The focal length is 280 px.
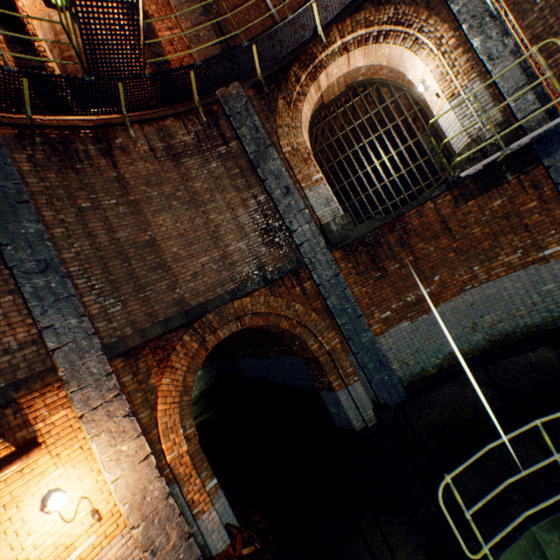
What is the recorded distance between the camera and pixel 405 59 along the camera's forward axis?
6996 millimetres

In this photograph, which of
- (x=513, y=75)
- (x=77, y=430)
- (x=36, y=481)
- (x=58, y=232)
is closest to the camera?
(x=36, y=481)

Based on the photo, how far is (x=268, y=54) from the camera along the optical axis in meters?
7.13

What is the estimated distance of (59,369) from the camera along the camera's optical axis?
4.47 metres

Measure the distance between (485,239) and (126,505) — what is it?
885cm

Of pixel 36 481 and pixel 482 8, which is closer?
pixel 36 481

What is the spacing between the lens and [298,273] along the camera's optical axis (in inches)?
287

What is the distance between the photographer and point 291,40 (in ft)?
23.2

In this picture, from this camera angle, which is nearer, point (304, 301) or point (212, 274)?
point (212, 274)

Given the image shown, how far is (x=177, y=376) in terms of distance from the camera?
559 centimetres

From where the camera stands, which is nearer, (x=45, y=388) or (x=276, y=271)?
(x=45, y=388)

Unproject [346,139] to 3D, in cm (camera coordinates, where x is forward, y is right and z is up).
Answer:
(1370, 323, 687)

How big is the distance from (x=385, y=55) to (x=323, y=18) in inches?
71.2

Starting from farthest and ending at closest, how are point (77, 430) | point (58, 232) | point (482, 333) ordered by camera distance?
point (482, 333), point (58, 232), point (77, 430)

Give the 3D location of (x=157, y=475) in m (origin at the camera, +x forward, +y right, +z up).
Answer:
(4.79, -2.09, -3.34)

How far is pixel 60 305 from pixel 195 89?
19.2 feet

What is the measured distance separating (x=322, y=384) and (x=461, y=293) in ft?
13.8

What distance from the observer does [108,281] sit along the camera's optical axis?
5.60m

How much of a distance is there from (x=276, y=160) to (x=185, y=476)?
7257mm

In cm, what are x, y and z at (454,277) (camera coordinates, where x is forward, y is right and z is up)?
(698, 435, 5)

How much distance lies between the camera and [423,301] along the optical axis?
717 cm

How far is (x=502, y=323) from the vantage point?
22.2 ft

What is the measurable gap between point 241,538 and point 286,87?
1025 centimetres
